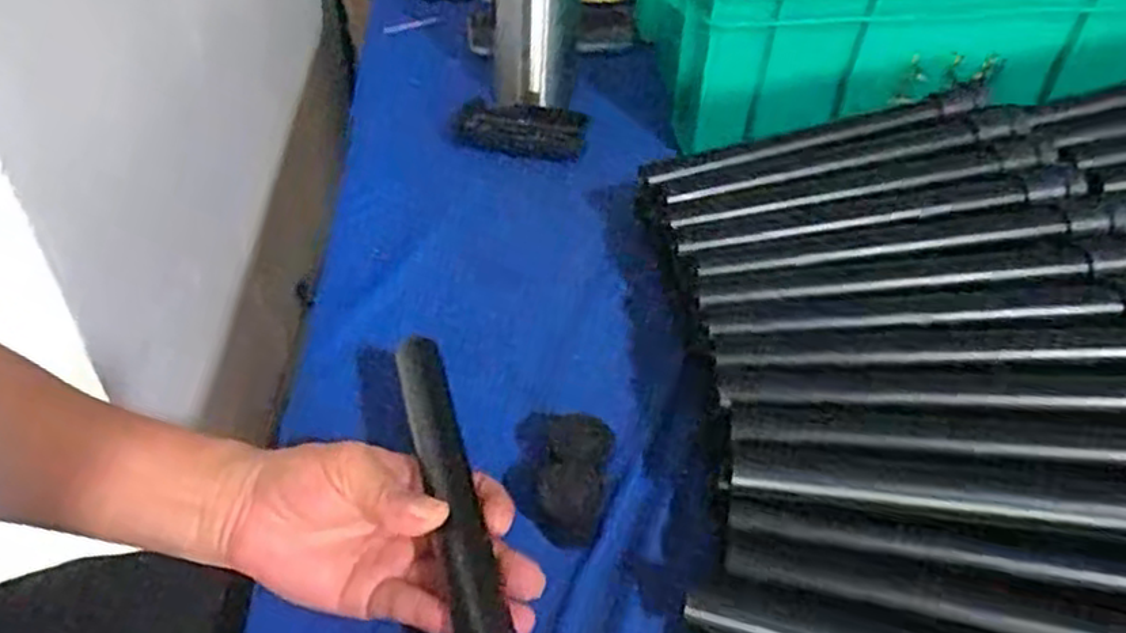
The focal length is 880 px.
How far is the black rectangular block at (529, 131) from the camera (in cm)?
75.5
